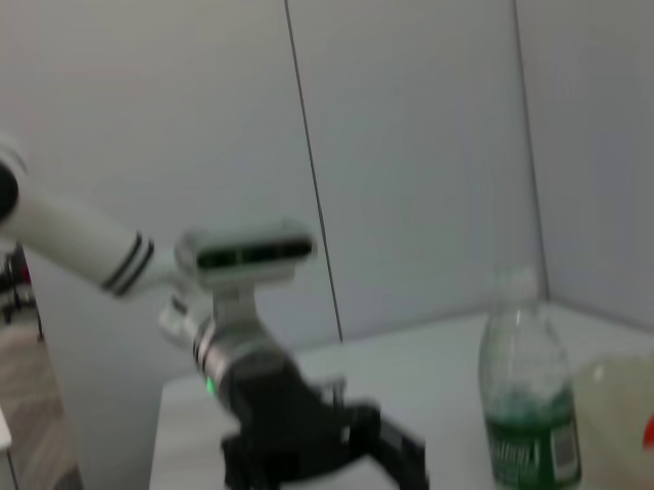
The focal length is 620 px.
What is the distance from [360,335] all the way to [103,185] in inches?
16.36

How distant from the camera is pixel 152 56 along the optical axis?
826 mm

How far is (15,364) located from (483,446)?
3.441 m

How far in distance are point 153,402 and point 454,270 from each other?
0.475 meters

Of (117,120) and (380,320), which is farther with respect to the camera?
(380,320)

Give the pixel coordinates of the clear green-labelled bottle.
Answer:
[529, 393]

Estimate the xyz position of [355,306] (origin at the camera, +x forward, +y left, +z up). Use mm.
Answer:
(915, -31, -90)

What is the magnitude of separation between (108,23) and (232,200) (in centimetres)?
27.6

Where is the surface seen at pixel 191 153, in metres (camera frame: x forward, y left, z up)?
(0.845, 0.194, 0.127)

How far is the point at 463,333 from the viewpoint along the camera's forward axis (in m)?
0.949

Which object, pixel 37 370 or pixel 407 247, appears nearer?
pixel 407 247

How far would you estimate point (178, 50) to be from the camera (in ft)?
2.732

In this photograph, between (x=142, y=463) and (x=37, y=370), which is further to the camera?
(x=37, y=370)

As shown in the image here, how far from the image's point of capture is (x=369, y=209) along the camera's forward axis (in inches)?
35.74

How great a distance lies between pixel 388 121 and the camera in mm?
902

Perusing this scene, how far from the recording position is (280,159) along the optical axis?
2.860 ft

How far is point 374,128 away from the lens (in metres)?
0.898

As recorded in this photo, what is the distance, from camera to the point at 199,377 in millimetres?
865
